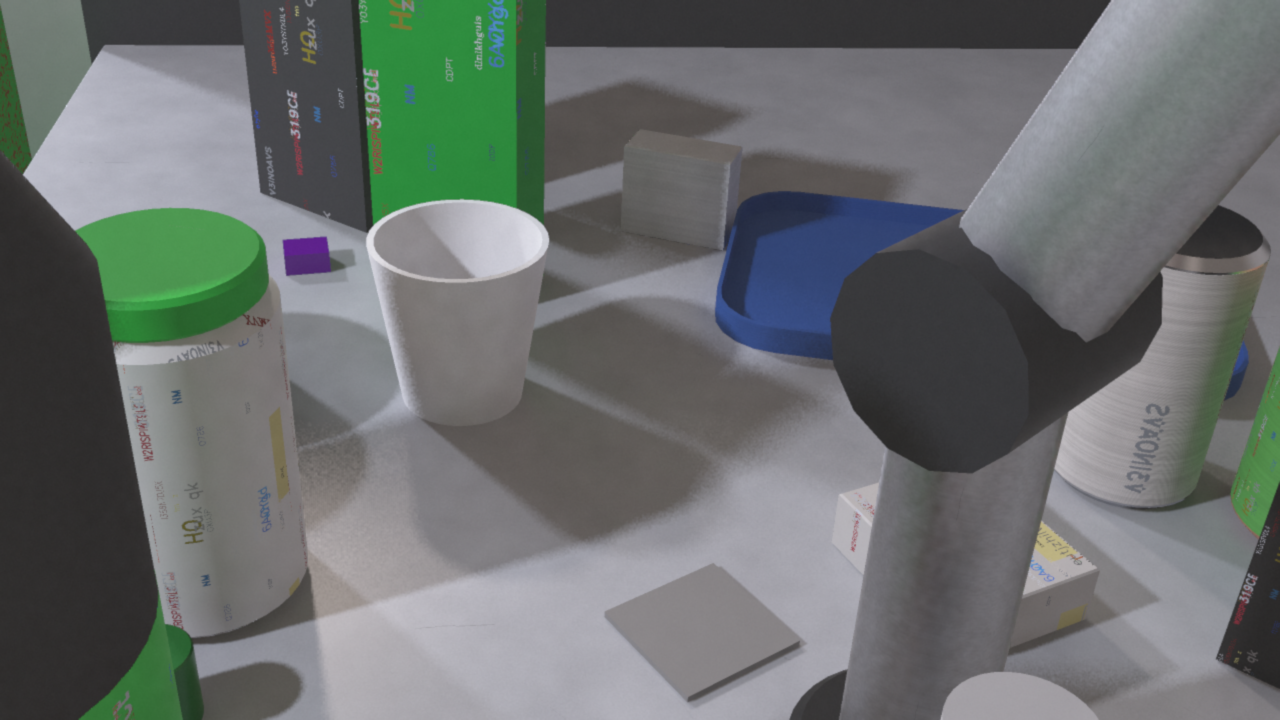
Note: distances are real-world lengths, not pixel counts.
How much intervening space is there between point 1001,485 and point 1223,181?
0.098m

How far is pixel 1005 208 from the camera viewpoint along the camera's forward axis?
0.314 meters

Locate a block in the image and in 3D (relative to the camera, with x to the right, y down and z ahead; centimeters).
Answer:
(306, 256), at (-17.7, -5.5, 73.6)

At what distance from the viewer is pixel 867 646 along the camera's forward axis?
1.313 ft

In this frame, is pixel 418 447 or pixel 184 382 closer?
pixel 184 382

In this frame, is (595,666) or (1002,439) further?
(595,666)

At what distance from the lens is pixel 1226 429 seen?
25.72 inches

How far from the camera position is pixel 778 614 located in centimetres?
53.1

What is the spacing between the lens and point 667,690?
494 millimetres

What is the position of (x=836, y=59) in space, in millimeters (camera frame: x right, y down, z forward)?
(152, -232, 1067)

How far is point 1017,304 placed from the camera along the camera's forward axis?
0.313 metres

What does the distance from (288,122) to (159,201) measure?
0.096 metres

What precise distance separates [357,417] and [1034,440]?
1.192 feet

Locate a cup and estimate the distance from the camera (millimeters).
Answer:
(459,321), 589 millimeters

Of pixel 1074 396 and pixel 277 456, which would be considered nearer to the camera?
pixel 1074 396

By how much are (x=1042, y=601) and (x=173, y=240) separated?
1.104 ft

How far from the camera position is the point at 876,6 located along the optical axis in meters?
1.075

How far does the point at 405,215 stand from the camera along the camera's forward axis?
630mm

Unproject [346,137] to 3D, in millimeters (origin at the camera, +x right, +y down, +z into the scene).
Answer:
(-161, -122, 760)
